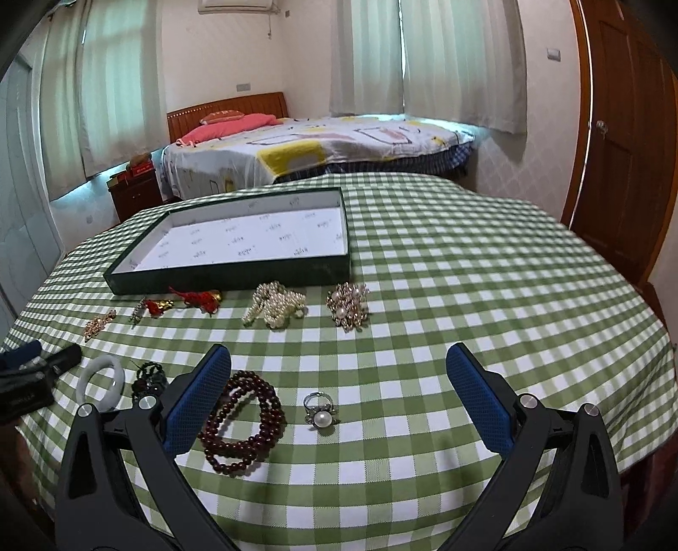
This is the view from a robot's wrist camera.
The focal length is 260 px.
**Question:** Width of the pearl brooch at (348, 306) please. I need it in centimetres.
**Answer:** around 3.6cm

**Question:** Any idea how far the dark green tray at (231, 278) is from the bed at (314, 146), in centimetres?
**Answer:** around 61.4cm

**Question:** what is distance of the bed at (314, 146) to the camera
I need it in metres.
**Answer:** around 0.725m

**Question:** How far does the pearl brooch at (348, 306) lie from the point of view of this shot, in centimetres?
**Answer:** around 22.0cm

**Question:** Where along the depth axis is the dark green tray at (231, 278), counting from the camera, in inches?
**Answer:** around 9.9in

